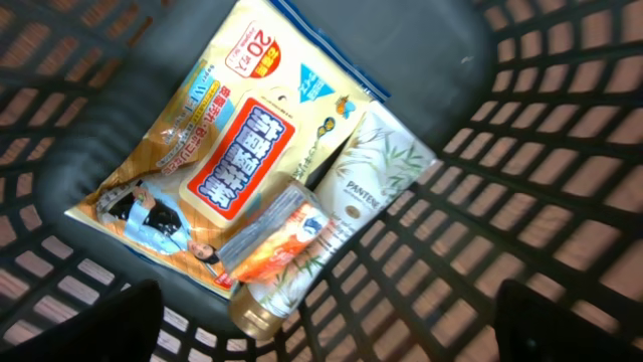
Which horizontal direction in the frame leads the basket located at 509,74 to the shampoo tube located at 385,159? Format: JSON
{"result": "left"}
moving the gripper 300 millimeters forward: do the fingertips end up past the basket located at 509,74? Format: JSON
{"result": true}
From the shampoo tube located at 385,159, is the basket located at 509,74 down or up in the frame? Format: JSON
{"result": "up"}
